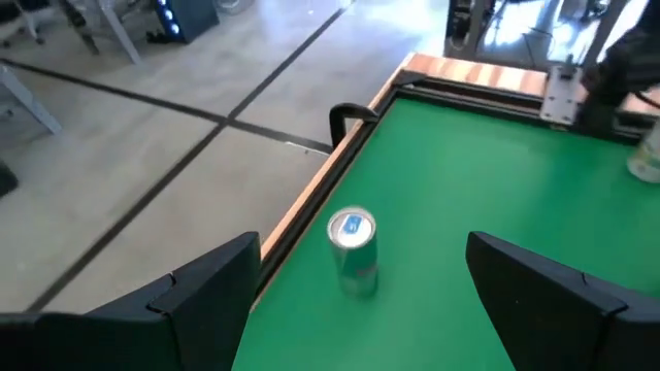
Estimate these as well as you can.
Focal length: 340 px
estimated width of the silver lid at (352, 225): 5.1cm.
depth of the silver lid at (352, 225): 36.1cm.
